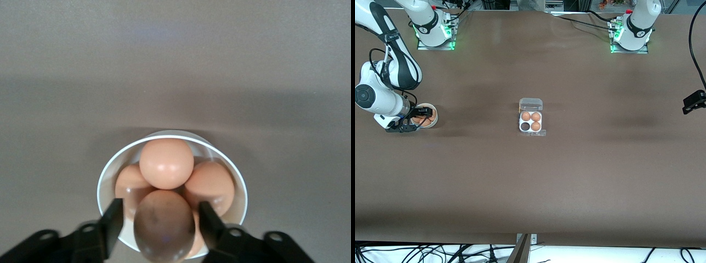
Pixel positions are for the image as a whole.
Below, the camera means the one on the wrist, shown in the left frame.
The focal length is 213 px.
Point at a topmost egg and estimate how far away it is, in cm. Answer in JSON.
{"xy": [163, 228], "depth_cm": 13.0}
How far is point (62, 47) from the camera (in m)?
0.173
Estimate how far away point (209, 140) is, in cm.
19.4
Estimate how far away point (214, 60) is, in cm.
17.0
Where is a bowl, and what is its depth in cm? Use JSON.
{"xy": [107, 176], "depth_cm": 17.2}
